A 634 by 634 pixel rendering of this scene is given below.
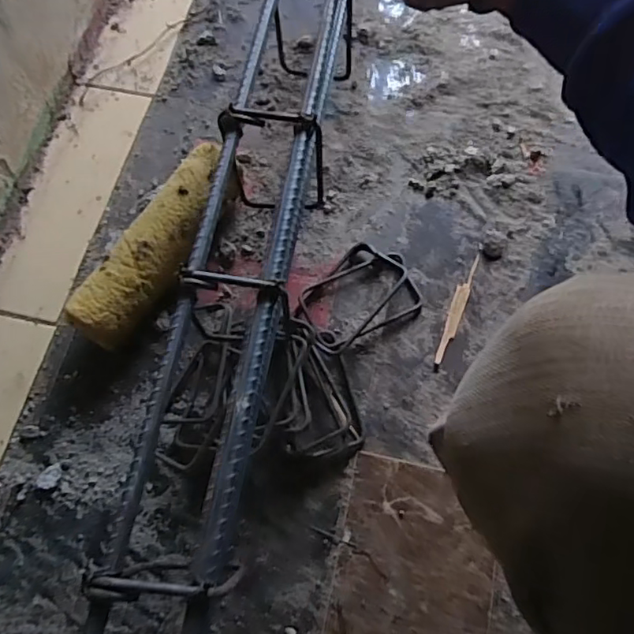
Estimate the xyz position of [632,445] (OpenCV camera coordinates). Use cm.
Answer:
(9.0, 3.7, 15.8)

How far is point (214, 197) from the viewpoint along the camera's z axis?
0.348m

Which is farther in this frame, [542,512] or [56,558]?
[56,558]

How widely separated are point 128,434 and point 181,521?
0.098m

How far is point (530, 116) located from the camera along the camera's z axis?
2.144 ft

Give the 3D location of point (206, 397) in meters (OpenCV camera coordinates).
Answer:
(-0.106, 0.078, 0.532)

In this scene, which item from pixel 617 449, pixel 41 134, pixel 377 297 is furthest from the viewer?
pixel 41 134

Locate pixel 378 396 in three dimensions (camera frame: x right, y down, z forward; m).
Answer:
(0.060, 0.077, 0.533)

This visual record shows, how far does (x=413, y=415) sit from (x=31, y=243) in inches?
17.54

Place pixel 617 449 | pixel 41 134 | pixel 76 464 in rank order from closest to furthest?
pixel 617 449 → pixel 76 464 → pixel 41 134

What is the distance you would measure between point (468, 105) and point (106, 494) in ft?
1.895

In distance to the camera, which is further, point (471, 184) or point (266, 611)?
point (471, 184)

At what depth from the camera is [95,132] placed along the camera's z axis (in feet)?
2.168

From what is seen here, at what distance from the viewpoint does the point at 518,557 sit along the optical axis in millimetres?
184

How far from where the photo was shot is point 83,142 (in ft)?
2.149

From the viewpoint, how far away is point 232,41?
721 mm

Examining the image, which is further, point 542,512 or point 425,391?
point 425,391

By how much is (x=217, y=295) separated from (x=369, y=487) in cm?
24.2

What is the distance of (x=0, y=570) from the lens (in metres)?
0.480

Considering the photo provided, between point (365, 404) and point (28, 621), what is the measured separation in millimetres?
352

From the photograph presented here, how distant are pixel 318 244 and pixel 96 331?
0.240 metres

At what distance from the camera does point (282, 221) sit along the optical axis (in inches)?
13.55

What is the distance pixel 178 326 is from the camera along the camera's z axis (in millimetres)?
312
